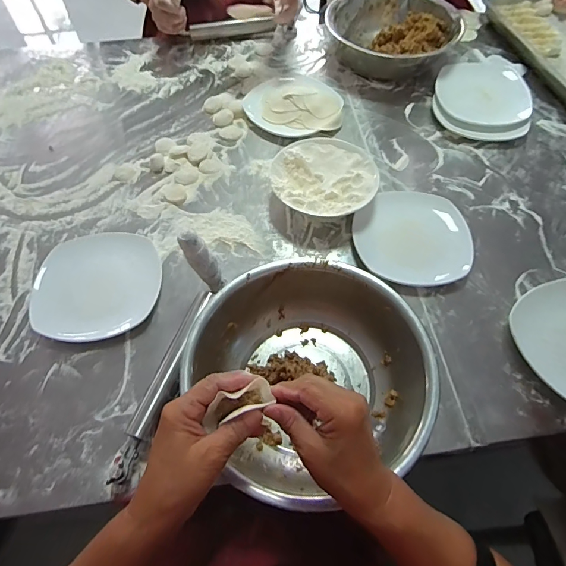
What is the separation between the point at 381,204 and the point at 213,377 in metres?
0.432

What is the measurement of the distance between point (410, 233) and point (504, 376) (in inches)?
9.56

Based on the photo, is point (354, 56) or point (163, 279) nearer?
point (163, 279)

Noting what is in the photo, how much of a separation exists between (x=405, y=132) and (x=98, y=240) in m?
0.589

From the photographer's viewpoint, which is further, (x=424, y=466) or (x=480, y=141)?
(x=424, y=466)

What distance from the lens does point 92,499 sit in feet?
1.470

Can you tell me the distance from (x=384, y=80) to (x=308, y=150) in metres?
0.322

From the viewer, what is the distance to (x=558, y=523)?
582 millimetres

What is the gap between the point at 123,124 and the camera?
781mm

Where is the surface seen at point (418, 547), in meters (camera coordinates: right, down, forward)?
(0.106, 0.207, 0.311)

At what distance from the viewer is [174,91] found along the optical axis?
0.842 m

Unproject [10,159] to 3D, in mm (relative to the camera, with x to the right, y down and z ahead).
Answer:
(-502, -228, 732)

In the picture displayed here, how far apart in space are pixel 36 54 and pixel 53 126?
0.892ft

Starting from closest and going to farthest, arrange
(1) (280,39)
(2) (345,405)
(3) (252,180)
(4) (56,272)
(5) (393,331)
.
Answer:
1. (2) (345,405)
2. (5) (393,331)
3. (4) (56,272)
4. (3) (252,180)
5. (1) (280,39)

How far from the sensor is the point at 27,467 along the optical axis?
0.466 metres

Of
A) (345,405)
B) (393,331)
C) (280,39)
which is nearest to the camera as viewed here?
(345,405)

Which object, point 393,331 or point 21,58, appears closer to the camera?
point 393,331

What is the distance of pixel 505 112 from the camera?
748 millimetres

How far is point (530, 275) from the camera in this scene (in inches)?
23.58

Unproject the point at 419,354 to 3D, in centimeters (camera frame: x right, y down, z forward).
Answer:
(15.7, 8.2, 45.5)

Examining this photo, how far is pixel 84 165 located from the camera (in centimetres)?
72.8

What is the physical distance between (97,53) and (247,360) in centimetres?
83.8

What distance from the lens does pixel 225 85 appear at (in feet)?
2.773
